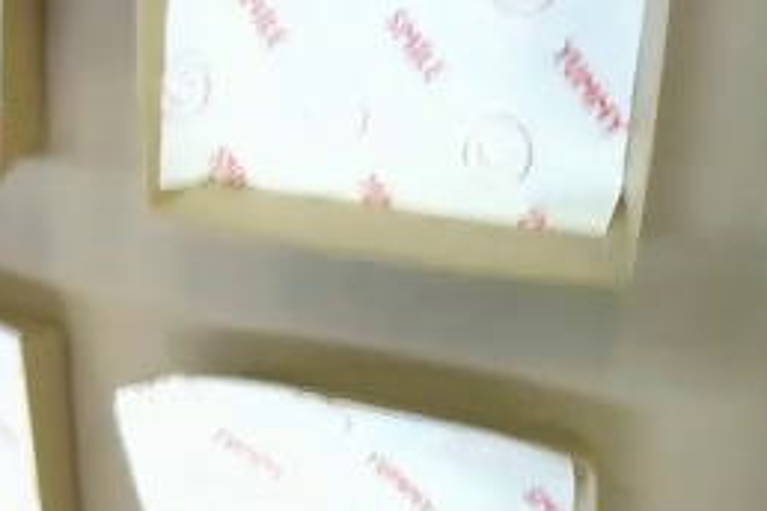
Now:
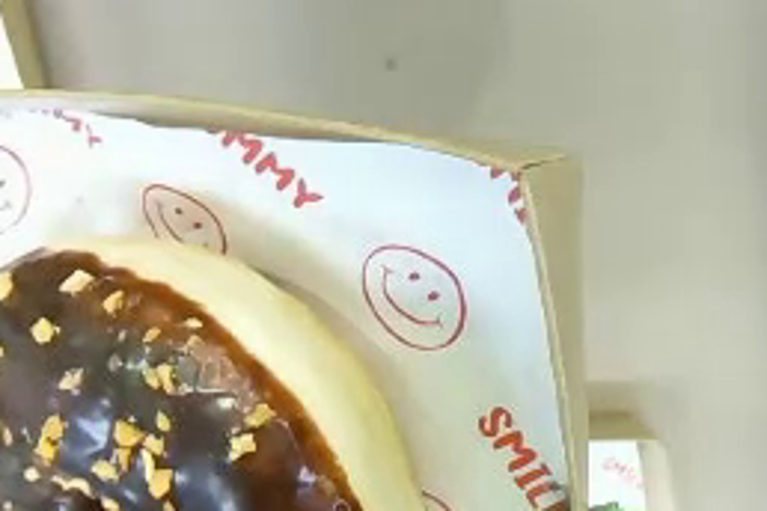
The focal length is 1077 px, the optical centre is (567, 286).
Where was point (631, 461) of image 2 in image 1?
[557, 495]
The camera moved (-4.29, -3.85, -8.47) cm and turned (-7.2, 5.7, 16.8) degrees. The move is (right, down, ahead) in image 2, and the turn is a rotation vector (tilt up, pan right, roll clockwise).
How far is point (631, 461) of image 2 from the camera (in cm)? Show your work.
Same point in image 1: (557, 495)
Lens distortion: small
Corrected for the turn = (557, 495) rotated by (7.2, -5.7, -16.8) degrees = (492, 369)
Parallax in x = 492 - 631 = -139 px
Pixels from centre = 492 - 567 = -75 px
Depth = (focal length * move right - pixels from centre * move ahead) / parallax = (1077 * (-4.29) - (-75) * (-8.47)) / (-139) = (-4620.33 - 635.25) / (-139) = -5255.58 / (-139) = 37.8 cm
